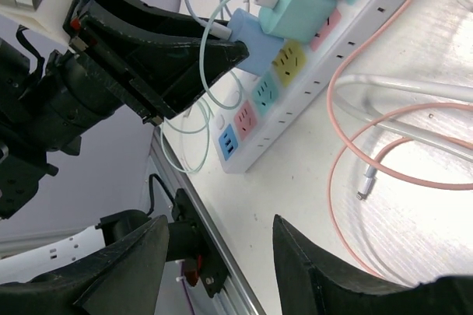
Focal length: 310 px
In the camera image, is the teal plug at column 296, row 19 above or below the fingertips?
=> Above
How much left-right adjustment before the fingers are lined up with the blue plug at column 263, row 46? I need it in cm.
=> Right by 3.2 cm
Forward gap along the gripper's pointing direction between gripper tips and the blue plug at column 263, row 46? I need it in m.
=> Roughly 0.171 m
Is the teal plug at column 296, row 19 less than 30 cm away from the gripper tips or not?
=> Yes
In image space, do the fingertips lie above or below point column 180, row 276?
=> Above
